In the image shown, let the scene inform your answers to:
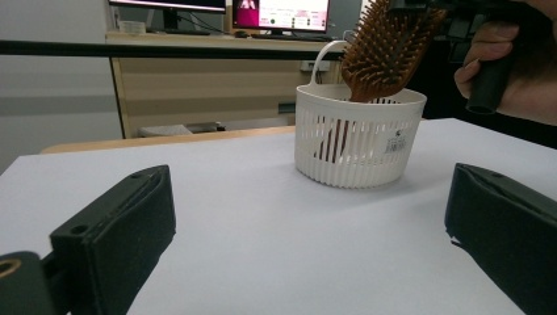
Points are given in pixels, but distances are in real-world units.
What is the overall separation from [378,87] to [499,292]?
0.22m

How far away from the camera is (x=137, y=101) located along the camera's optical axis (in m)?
1.32

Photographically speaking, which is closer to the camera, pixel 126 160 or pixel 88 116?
pixel 126 160

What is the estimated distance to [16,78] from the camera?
108.9 centimetres

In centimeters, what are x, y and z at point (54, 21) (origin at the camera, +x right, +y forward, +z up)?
(-83.7, 105.9, 50.8)

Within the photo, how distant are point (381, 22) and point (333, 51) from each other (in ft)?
3.43

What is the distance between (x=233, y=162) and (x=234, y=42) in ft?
3.70

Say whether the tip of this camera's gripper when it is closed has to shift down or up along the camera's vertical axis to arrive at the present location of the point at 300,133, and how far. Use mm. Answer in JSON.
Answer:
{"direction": "up", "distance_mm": 35}

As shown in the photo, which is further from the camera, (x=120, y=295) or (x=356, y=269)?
(x=356, y=269)

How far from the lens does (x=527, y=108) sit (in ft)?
0.79

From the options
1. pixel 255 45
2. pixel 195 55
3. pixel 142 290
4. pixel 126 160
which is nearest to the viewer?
pixel 142 290

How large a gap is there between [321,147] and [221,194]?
0.12m

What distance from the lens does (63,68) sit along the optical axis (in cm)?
113.8

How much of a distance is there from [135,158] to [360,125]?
28.9cm

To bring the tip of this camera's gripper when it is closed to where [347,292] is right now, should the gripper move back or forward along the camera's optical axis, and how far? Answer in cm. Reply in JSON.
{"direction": "forward", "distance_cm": 8.4}

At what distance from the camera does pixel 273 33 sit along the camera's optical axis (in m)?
1.76

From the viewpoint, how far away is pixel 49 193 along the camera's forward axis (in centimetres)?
28.7

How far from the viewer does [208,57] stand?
105.4 cm

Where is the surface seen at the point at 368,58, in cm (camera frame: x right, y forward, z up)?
(10.3, 32.3, 11.2)

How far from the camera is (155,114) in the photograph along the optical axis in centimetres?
138.6

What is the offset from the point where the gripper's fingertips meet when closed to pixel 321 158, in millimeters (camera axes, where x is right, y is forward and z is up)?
(39, 213, 5)

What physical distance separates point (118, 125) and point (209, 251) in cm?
129.2

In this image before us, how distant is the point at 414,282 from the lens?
20.7cm

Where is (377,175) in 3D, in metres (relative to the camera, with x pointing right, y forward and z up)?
(0.113, 0.322, -0.021)

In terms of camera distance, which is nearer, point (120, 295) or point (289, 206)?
point (120, 295)

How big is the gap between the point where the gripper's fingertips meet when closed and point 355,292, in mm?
129

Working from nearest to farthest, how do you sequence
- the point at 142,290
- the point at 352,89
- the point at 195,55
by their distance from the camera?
1. the point at 142,290
2. the point at 352,89
3. the point at 195,55
